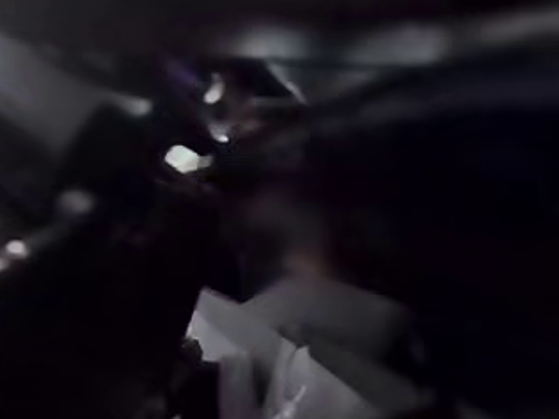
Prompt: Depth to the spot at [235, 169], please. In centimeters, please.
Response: 6.5 cm

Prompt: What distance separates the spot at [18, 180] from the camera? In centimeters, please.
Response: 5.1 cm

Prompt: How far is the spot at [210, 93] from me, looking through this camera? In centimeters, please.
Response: 6.1 cm

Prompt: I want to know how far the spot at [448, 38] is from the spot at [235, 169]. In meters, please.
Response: 0.028 m

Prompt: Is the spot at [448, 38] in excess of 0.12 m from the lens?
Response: No

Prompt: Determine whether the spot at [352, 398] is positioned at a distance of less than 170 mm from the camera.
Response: Yes

